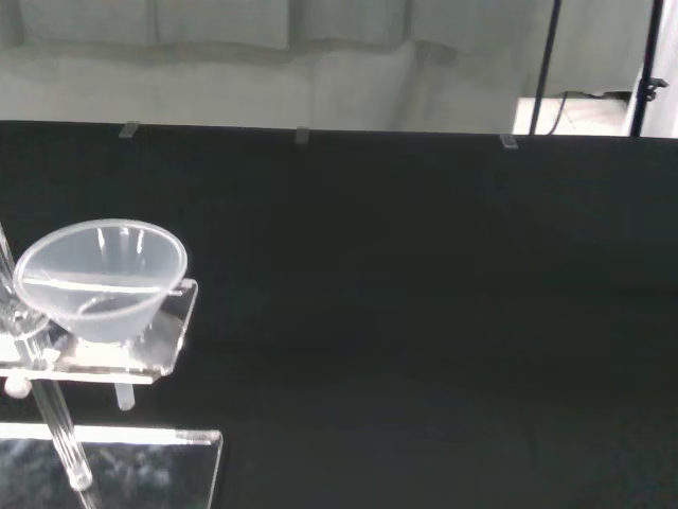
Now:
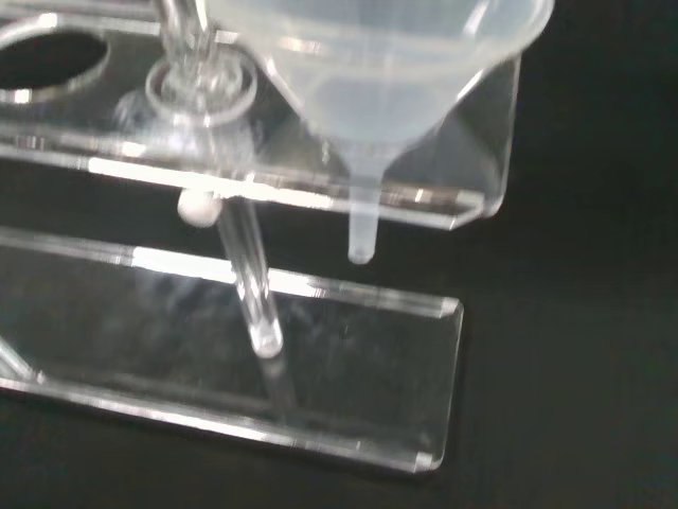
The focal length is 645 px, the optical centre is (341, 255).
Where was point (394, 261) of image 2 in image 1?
[178, 410]
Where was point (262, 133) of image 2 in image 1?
[54, 342]
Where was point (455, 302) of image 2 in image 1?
[218, 433]
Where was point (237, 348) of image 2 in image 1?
[59, 486]
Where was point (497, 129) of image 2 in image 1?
[181, 330]
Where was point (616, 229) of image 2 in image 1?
[330, 371]
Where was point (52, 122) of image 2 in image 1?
out of view
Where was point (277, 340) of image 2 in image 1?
[87, 477]
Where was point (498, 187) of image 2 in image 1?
[176, 359]
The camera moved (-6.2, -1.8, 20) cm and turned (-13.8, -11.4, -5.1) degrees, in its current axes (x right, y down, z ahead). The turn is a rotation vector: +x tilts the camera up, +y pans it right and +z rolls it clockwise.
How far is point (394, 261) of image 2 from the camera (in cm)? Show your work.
Same point in image 1: (178, 410)
Lens distortion: small
Without the rotation = (178, 410) rotated by (13.8, 11.4, 5.1) degrees = (307, 241)
Shift in x = 307 − 394 = -87 px
Pixels from centre = 307 − 341 = -34 px
Depth = (focal length × move right − pixels from centre × move ahead) / shift = (645 × (-6.2) − (-34) × 20) / (-87) = (-3999 − (-680)) / (-87) = -3319 / (-87) = 38.1 cm
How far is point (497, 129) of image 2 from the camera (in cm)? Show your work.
Same point in image 1: (181, 330)
Lens distortion: small
Without the rotation = (181, 330) rotated by (13.8, 11.4, 5.1) degrees = (314, 165)
Shift in x = 314 − 497 = -183 px
Pixels from centre = 314 − 341 = -27 px
Depth = (focal length × move right − pixels from centre × move ahead) / shift = (645 × (-6.2) − (-27) × 20) / (-183) = (-3999 − (-540)) / (-183) = -3459 / (-183) = 18.9 cm
